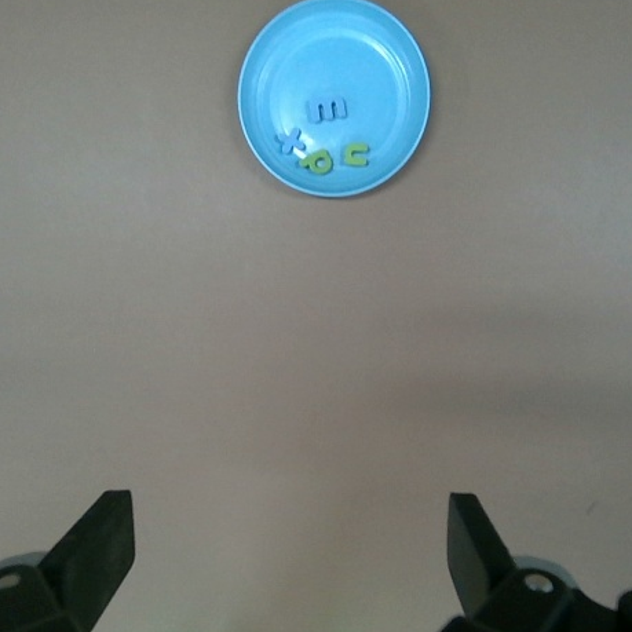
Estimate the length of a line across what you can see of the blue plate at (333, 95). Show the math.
Physical size ≈ 19.9 cm
Edges: (238, 96), (430, 96)
Size in pixels = 430 - 238 = 192 px
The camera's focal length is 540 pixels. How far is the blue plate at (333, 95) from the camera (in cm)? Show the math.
Distance from the camera = focal length · physical size / size in pixels = 540 · 19.9 / 192 = 56.0 cm
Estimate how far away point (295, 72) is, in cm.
56.6
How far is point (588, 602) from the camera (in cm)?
10.6
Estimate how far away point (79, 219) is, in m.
0.60
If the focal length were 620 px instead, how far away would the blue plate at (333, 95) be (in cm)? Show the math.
Distance from the camera = focal length · physical size / size in pixels = 620 · 19.9 / 192 = 64.3 cm
